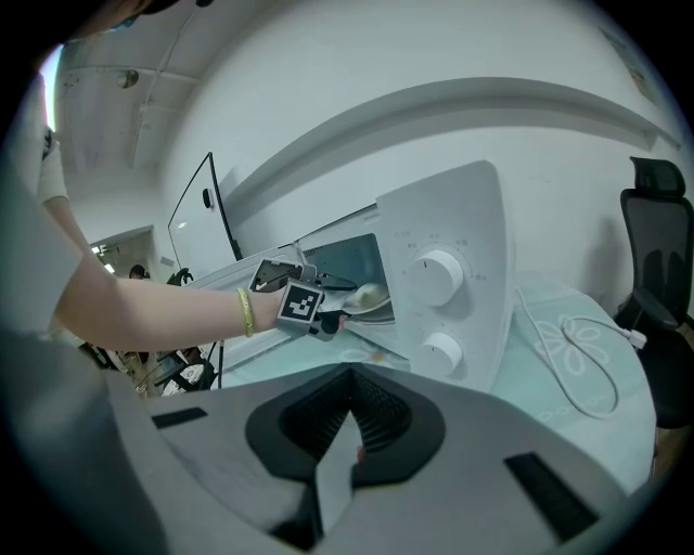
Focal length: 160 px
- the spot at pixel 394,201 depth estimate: 12.1 centimetres.
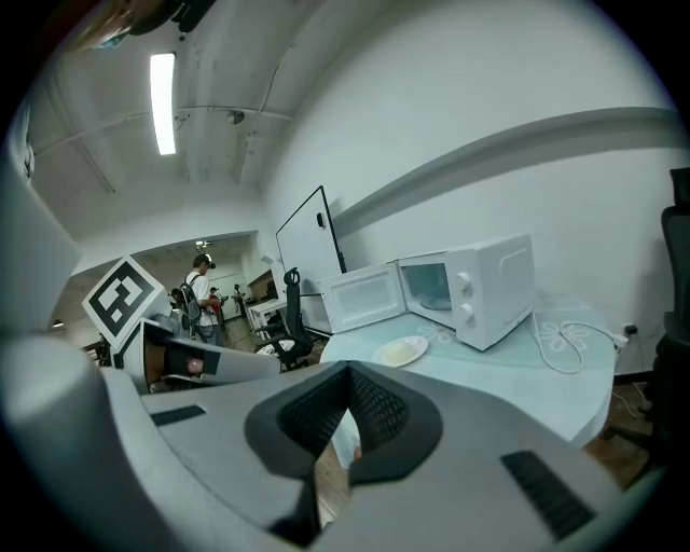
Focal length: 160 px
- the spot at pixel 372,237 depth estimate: 133.4 centimetres.
